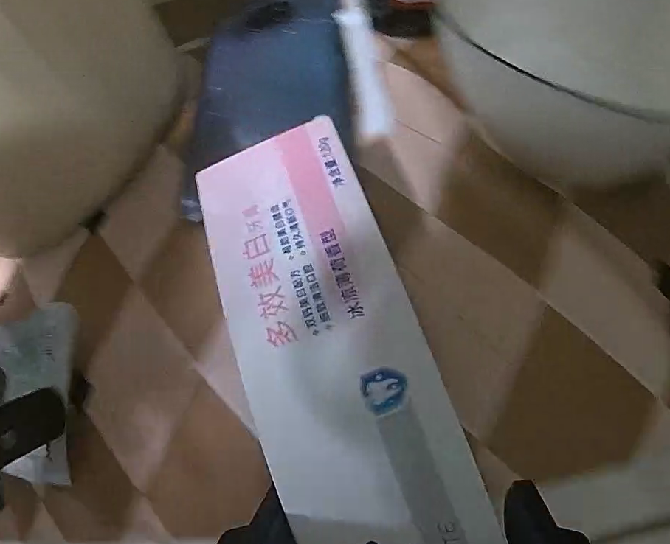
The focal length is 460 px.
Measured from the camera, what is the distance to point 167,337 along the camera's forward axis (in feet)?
0.512

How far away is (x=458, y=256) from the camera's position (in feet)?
0.465

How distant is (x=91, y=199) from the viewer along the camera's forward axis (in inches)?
7.37

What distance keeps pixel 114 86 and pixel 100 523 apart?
0.592ft

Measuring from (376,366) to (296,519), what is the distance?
0.137 feet

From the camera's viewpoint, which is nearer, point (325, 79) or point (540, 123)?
point (540, 123)

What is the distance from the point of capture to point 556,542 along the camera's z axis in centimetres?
7.1

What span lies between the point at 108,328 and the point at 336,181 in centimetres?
10.6

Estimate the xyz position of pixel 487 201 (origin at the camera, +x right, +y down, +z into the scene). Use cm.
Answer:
(5.0, -2.5, 14.8)

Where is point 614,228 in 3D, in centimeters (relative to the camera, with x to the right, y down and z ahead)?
(9.2, -1.9, 13.4)

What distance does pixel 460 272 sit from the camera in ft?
0.458

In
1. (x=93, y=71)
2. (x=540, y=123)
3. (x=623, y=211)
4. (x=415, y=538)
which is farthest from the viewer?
(x=93, y=71)

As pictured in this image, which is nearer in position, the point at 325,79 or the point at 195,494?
the point at 195,494

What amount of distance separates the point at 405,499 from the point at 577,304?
8.0 cm

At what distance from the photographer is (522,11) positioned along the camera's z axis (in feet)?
0.366

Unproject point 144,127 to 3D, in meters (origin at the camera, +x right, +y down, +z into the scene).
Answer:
(-0.091, -0.073, 0.199)

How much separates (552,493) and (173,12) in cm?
31.6

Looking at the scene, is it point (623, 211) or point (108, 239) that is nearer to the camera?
point (623, 211)

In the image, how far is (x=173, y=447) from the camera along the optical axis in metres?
0.139

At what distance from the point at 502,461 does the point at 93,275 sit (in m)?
0.173

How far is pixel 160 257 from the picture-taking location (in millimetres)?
172

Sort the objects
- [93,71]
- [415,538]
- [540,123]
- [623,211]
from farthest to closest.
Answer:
[93,71], [623,211], [540,123], [415,538]

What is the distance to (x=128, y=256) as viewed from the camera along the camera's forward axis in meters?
0.177
